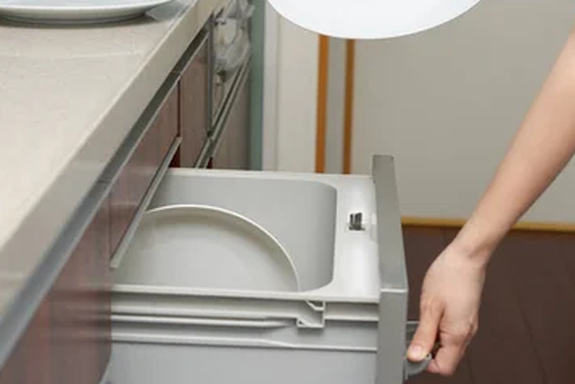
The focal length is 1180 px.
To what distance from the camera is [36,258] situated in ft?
2.51

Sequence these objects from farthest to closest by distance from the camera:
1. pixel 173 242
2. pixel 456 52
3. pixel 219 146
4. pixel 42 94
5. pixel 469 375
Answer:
pixel 456 52 → pixel 469 375 → pixel 219 146 → pixel 173 242 → pixel 42 94

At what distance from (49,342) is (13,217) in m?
0.18

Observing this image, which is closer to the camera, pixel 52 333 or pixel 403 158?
pixel 52 333

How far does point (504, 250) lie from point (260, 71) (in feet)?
3.47

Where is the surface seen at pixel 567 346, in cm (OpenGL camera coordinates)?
(63, -34, -264)

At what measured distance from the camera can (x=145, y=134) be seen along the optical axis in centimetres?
128

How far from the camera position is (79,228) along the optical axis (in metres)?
0.97

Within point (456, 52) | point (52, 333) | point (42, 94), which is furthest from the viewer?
point (456, 52)

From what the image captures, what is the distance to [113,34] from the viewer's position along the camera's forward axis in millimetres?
1345

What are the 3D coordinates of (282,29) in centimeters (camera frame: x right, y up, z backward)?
(-1, 35, -252)

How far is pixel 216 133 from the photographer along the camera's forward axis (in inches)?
79.5

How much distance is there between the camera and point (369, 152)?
3.44 metres

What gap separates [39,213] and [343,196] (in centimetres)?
70

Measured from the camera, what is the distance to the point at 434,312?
3.36 ft

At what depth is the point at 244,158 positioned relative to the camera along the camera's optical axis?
8.31 feet

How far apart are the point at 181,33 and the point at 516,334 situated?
4.94ft

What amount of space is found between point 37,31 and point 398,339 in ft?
1.92

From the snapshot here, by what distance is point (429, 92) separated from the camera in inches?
132

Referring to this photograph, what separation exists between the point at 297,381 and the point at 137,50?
1.26ft

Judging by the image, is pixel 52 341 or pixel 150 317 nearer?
pixel 52 341

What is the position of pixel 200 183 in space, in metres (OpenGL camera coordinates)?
(-0.11, 0.01, -1.47)
